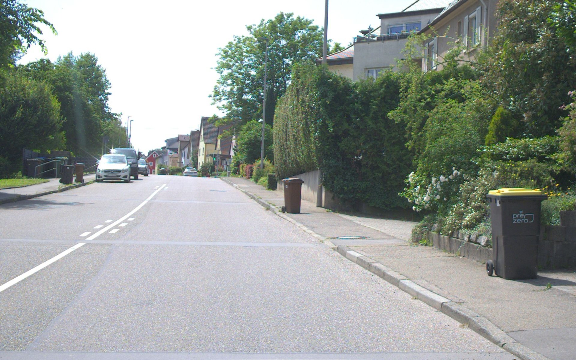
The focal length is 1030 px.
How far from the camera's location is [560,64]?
1563 cm

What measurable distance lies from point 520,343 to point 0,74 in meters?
29.0

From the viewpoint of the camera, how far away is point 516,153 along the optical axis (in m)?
15.7

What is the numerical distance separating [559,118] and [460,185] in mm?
2131

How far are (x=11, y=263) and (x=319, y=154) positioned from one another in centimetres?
1741

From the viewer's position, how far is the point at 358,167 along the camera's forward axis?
29.8 meters

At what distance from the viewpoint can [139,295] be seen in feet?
38.1

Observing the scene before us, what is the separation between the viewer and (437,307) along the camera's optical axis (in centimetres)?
1072

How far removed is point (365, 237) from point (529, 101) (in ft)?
16.3

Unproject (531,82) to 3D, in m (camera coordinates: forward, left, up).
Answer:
(16.44, -3.93, 1.48)

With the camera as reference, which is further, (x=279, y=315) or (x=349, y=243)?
(x=349, y=243)

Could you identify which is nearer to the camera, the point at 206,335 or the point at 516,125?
the point at 206,335

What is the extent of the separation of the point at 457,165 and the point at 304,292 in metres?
6.04

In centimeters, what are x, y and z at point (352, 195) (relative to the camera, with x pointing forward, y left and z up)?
(2952, -191, -54)

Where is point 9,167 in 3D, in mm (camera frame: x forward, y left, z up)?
(55181, 14861, 473)

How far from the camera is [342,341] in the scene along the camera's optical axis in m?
8.81

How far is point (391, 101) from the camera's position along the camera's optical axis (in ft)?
97.0

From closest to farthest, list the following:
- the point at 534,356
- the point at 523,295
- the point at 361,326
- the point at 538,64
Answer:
the point at 534,356 < the point at 361,326 < the point at 523,295 < the point at 538,64

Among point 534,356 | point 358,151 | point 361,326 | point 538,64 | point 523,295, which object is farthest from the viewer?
point 358,151

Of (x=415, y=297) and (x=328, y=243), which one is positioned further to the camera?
(x=328, y=243)

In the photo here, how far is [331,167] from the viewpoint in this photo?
2992 cm

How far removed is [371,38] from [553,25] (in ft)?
162

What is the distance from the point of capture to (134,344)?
8581mm
